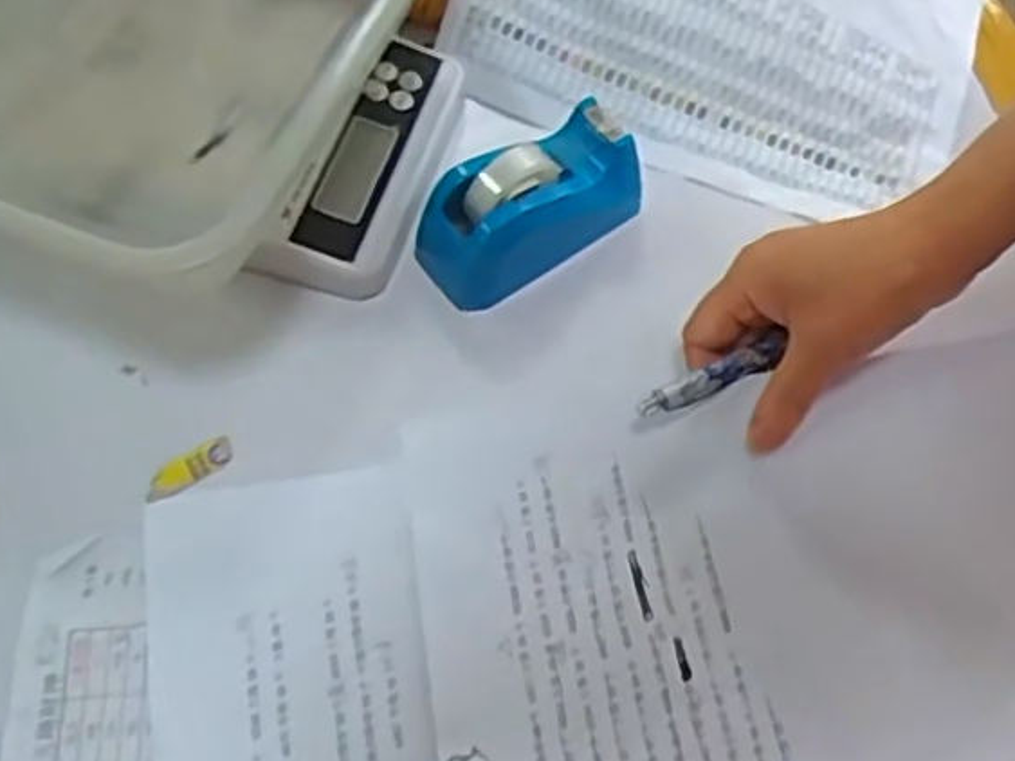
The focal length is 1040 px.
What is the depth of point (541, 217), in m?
0.495
